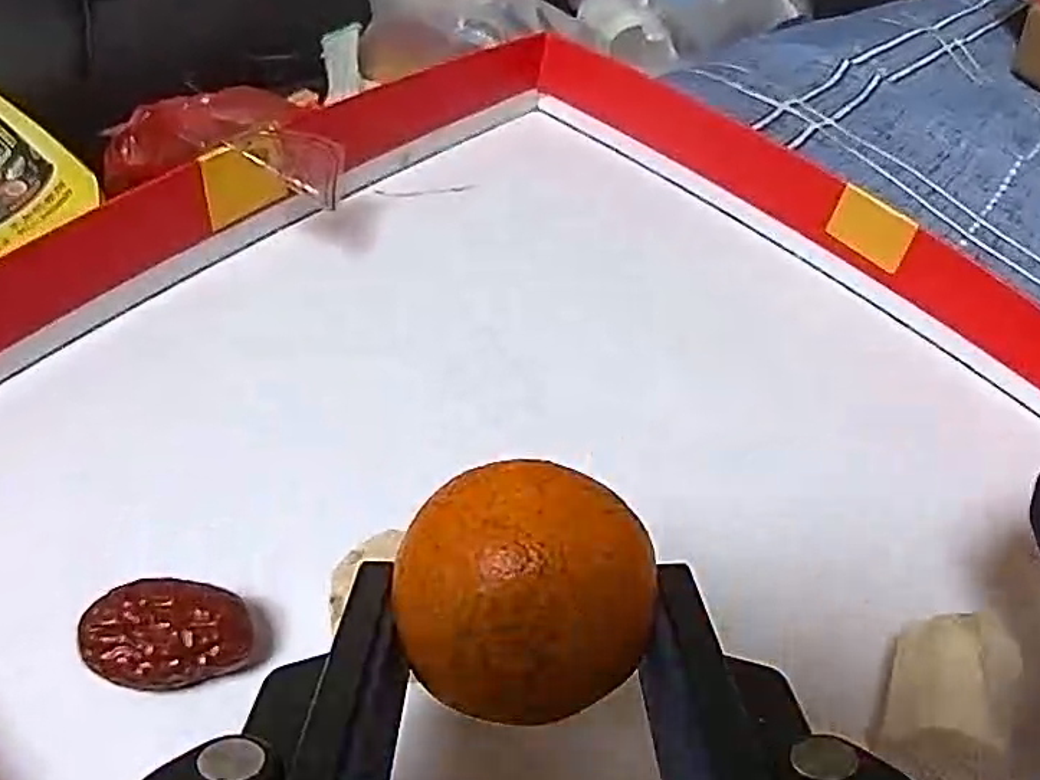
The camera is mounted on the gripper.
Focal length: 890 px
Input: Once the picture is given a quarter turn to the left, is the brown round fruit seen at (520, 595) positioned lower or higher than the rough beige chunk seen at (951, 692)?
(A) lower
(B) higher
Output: (A)
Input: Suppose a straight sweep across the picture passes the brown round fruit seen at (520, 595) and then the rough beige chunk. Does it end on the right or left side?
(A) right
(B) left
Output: (A)
